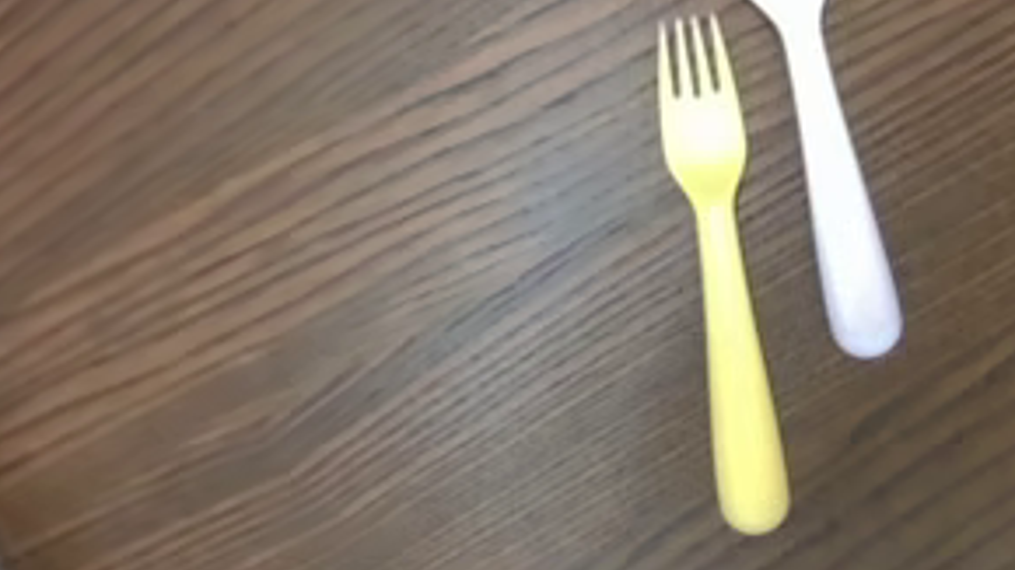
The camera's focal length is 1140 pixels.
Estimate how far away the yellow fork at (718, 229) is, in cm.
35.9
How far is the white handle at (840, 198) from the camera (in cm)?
35.2
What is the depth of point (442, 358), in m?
0.367
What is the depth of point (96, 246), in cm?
37.4
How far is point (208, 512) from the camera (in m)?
0.373
